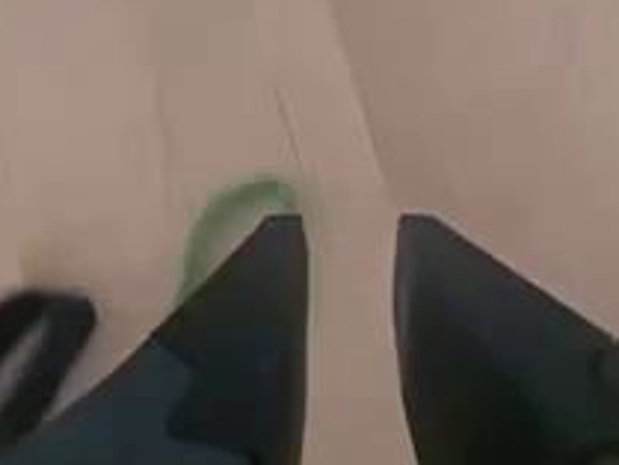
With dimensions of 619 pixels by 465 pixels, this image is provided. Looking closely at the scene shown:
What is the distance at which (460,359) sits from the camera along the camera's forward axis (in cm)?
8.7

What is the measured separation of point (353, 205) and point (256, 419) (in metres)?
0.152

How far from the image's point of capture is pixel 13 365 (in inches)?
8.57

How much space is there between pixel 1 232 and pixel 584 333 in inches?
7.55

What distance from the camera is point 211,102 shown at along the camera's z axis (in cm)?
23.1

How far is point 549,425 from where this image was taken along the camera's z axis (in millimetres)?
69

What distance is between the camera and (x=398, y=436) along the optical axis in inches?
8.22

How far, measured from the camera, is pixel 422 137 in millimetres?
215

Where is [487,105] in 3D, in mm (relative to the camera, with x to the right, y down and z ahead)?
(39, -28, 212)

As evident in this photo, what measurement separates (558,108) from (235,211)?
0.076 metres

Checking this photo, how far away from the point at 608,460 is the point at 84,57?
0.671 ft

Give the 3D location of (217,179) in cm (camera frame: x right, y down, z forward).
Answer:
(-2.2, -1.3, 22.8)

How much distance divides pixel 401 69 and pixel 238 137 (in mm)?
42

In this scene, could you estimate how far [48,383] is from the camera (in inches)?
8.84

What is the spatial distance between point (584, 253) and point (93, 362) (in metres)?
0.115

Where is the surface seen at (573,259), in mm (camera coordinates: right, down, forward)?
(54, 5, 203)

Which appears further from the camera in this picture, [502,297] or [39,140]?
[39,140]

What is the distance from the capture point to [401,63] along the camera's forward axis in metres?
0.218

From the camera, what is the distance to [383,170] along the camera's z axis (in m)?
0.216
